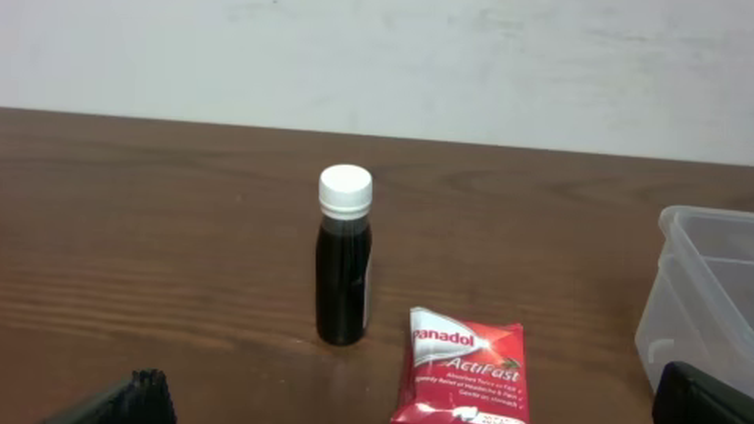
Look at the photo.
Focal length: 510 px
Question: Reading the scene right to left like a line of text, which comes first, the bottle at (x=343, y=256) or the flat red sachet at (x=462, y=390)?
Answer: the flat red sachet

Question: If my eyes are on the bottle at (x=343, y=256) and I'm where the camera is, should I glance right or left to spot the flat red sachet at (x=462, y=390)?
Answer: right

